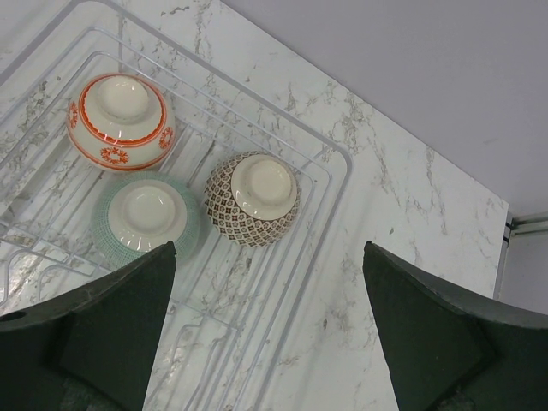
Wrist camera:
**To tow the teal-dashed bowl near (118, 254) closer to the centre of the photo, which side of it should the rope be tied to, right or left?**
Right.

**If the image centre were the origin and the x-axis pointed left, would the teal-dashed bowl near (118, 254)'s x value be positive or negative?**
Positive.

